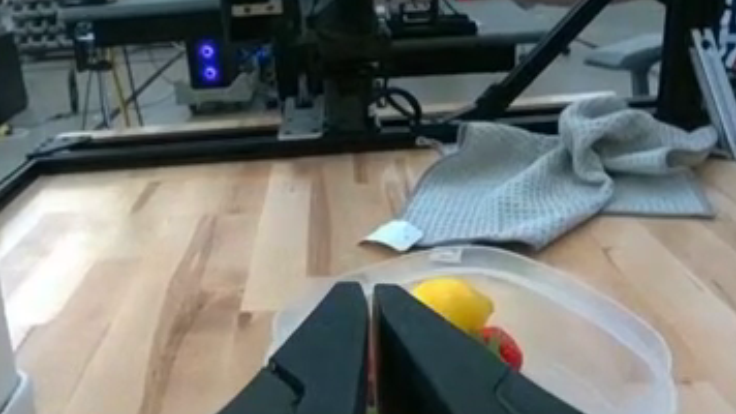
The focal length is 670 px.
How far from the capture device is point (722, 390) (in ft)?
1.194

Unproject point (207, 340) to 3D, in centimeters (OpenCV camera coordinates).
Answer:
(-10.5, 8.7, 43.0)

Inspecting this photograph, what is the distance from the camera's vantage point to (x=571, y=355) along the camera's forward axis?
0.393m

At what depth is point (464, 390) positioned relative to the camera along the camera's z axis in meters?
0.071

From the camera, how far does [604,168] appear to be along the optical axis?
63.3cm

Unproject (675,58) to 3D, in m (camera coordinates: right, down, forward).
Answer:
(0.322, -0.157, 0.733)

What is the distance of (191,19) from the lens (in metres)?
1.099

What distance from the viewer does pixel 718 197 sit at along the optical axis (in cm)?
59.4

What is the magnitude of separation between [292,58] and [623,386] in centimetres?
51.9

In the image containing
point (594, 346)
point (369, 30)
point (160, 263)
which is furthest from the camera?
point (369, 30)

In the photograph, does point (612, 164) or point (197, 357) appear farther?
point (612, 164)

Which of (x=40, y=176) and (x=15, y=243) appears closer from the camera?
(x=15, y=243)

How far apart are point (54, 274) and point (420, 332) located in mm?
516

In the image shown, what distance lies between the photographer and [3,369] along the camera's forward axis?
0.339 metres

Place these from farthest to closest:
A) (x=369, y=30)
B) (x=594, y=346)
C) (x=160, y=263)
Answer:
(x=369, y=30) → (x=160, y=263) → (x=594, y=346)

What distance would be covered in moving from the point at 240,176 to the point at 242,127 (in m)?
0.133

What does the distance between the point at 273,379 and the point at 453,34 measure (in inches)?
41.20

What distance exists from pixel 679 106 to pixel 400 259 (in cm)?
41.3

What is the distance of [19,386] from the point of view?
350 mm

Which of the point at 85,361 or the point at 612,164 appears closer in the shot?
the point at 85,361

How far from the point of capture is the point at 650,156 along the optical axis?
2.029 feet

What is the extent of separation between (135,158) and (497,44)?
1.901 ft

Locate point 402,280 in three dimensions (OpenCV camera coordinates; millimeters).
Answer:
(23, 52, 483)
